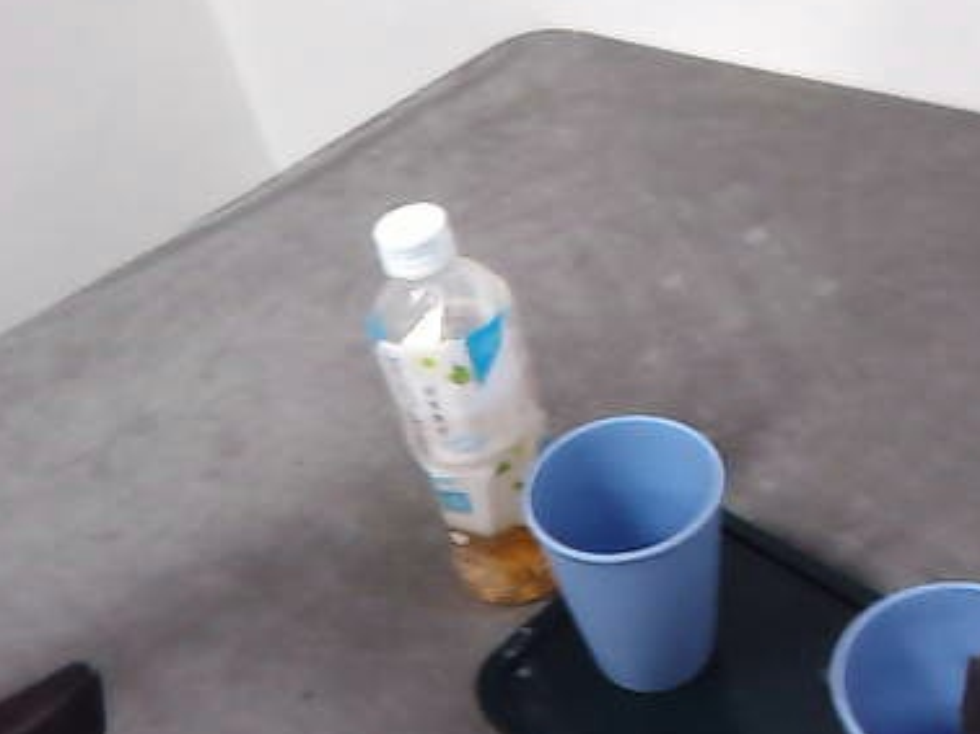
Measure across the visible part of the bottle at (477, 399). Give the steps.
Actual size ≈ 6.1 cm
Endpoints: (401, 425), (532, 381)
Size in pixels = √((532 − 401)² + (425 − 381)²) = 138 px
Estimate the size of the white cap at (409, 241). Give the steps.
Actual size ≈ 3.0 cm
Endpoints: (377, 251), (449, 231)
Size in pixels = √((449 − 377)² + (251 − 231)²) = 75 px
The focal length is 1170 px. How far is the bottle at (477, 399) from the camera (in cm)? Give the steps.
Depth = focal length × actual size / size in pixels = 1170 × 6.1 / 138 = 51.7 cm
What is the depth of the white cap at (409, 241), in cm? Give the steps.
Depth = focal length × actual size / size in pixels = 1170 × 3.0 / 75 = 46.8 cm
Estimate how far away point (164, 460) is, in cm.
73.1
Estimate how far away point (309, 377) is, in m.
0.761
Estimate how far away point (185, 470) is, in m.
0.720
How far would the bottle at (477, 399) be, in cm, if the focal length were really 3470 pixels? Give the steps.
Depth = focal length × actual size / size in pixels = 3470 × 6.1 / 138 = 153.4 cm
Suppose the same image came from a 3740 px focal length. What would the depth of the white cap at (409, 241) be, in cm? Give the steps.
Depth = focal length × actual size / size in pixels = 3740 × 3.0 / 75 = 149.6 cm
